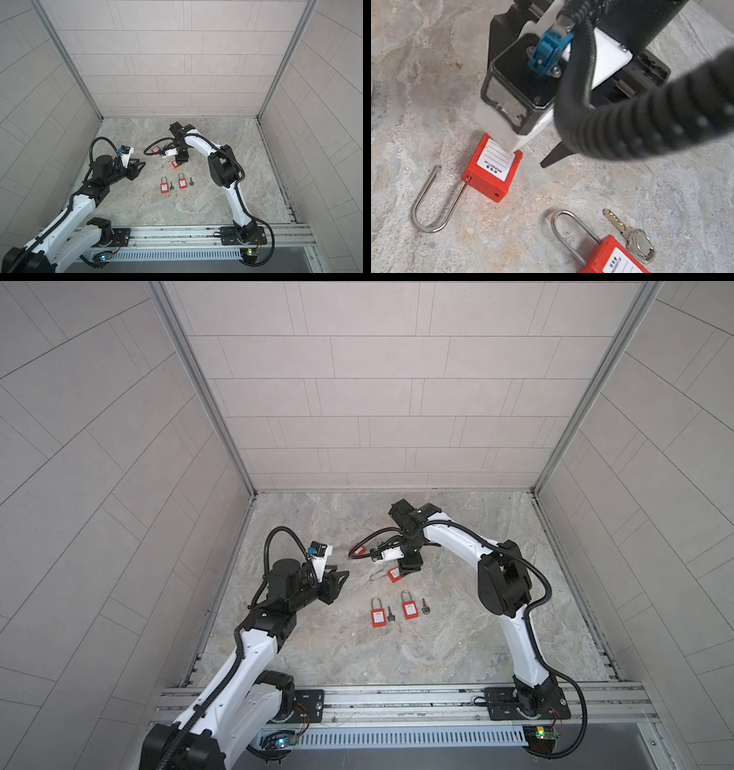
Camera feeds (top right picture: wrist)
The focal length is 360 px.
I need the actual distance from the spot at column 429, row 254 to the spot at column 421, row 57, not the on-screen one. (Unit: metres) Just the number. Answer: 0.195
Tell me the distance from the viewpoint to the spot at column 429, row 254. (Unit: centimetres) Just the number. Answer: 26.7
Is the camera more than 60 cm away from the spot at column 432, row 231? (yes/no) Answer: No.
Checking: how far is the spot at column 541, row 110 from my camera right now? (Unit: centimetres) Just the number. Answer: 16.1
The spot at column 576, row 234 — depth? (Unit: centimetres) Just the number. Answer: 34.6
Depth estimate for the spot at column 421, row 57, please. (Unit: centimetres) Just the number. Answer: 36.5
